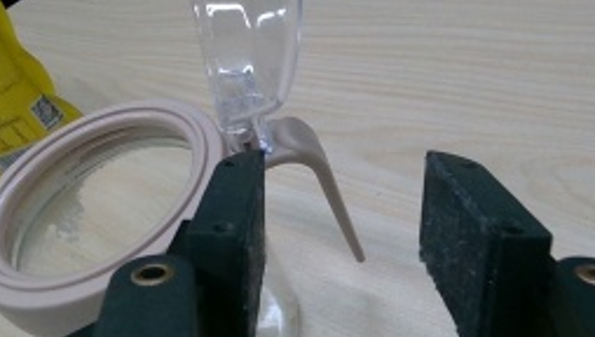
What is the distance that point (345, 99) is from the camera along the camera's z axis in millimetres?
301

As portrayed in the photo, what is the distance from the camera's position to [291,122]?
153 millimetres

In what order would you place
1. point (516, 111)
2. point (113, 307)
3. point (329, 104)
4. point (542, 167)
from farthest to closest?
point (329, 104) > point (516, 111) > point (542, 167) > point (113, 307)

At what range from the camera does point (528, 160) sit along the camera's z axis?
235 mm

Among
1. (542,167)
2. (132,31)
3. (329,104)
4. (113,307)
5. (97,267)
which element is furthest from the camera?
(132,31)

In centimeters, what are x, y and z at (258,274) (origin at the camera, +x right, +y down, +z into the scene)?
(-0.6, 1.8, 8.6)

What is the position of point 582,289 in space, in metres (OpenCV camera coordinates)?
(0.038, 0.016, 0.068)

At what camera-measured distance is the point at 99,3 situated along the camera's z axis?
0.509m

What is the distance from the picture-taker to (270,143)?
5.29 inches

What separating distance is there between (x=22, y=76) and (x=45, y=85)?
0.018 m

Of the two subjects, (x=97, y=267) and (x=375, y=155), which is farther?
(x=375, y=155)

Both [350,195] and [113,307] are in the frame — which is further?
[350,195]

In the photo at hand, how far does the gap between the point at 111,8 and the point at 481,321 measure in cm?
49.5

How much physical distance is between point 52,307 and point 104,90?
28.9cm

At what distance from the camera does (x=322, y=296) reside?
0.696 ft

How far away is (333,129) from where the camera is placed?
284 millimetres

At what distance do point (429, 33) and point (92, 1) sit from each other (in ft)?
1.185

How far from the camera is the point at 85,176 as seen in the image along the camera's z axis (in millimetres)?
184

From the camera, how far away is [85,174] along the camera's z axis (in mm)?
182

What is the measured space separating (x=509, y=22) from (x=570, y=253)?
174mm

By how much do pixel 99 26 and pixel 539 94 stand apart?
0.383m

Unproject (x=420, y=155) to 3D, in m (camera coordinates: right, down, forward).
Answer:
(0.062, -0.006, 0.254)

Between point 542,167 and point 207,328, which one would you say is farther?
point 542,167
